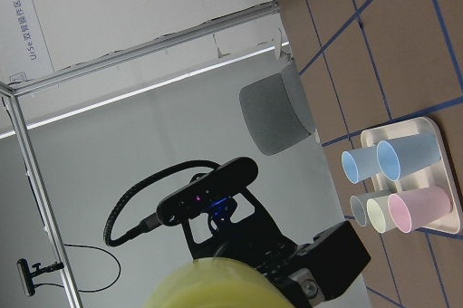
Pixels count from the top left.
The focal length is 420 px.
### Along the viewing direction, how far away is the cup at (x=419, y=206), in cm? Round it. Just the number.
75

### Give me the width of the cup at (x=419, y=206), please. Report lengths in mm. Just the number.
64

